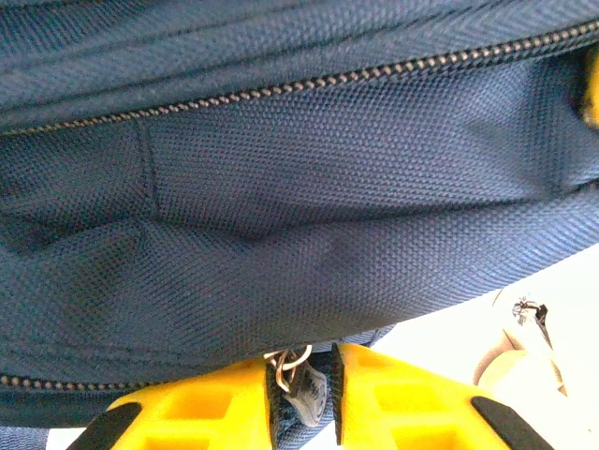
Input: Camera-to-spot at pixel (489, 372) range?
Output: Roughly 11.0 inches from the viewpoint.
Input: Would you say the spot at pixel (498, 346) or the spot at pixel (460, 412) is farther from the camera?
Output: The spot at pixel (498, 346) is the more distant one.
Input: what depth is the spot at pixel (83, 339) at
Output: Maybe 2.7 inches.
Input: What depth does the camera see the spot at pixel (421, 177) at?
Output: The depth is 2.7 inches.
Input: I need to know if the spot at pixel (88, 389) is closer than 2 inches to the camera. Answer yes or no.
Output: No.
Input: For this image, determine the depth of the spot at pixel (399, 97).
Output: Looks like 2.6 inches.
